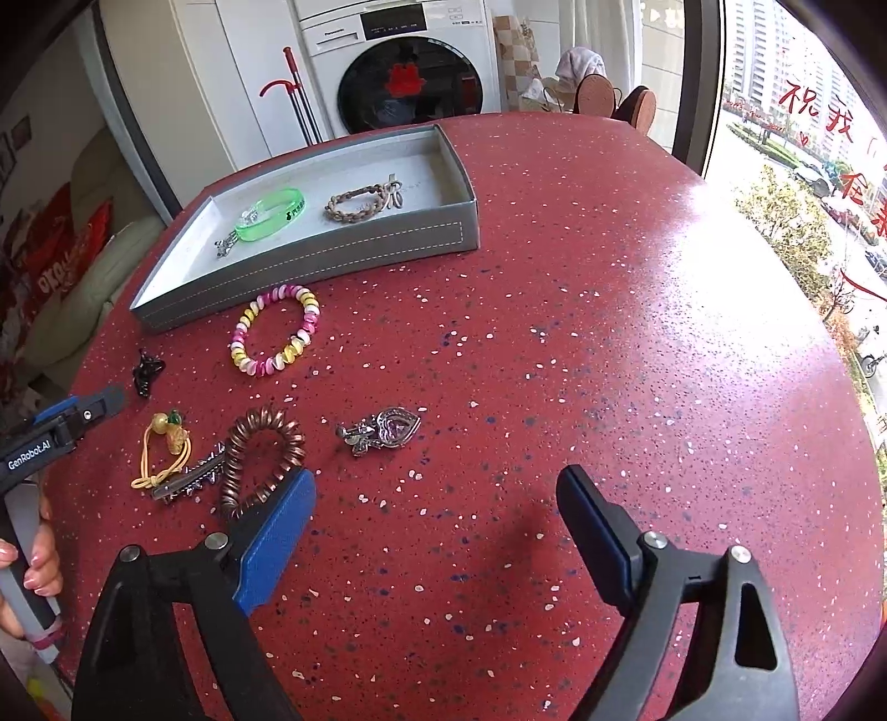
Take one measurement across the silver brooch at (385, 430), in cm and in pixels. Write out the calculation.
Physical span: about 3.3 cm
Opposite edges: (347, 444), (419, 418)
Apparent span = sqrt((419 - 347)^2 + (444 - 418)^2) = 77 px
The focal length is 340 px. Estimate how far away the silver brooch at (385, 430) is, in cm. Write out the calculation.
Distance from the camera = focal length * physical span / apparent span = 340 * 3.3 / 77 = 14.6 cm
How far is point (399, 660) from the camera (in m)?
0.10
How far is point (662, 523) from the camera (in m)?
0.11
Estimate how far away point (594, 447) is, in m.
0.13
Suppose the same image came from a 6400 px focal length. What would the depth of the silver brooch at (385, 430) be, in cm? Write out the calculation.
Distance from the camera = focal length * physical span / apparent span = 6400 * 3.3 / 77 = 274.3 cm
